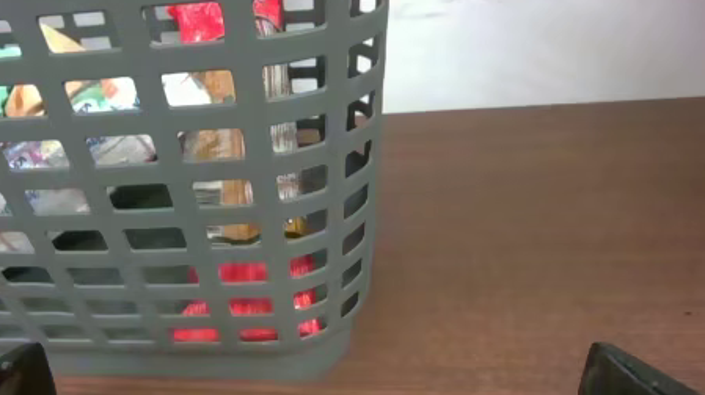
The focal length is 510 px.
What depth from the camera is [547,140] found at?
21.23 inches

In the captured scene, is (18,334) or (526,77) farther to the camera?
(526,77)

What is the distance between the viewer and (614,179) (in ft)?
1.542

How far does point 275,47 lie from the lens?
170mm

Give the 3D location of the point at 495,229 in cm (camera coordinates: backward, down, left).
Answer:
(-41.4, 2.5, -11.3)

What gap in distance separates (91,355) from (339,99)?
224 millimetres

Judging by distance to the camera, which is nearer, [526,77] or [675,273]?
[675,273]

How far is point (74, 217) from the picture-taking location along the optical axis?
21.6 centimetres

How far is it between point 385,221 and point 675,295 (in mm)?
206

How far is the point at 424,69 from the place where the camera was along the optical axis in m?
0.592

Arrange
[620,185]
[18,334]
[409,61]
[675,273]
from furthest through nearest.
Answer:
[409,61] → [620,185] → [675,273] → [18,334]

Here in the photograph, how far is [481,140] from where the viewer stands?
54.7 centimetres

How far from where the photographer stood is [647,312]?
1.096ft

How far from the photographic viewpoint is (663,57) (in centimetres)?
58.6

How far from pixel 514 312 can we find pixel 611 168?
225 mm

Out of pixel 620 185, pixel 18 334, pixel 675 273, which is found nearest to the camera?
pixel 18 334

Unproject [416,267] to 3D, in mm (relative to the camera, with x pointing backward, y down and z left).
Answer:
(-379, 51, -47)

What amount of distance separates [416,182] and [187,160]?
1.004 feet

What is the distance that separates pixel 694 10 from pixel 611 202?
0.914 ft

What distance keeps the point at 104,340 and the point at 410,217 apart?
252 mm

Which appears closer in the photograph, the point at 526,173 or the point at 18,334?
the point at 18,334

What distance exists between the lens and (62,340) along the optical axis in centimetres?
28.3

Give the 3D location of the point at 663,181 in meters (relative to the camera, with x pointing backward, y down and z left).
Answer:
(-0.464, -0.015, -0.273)
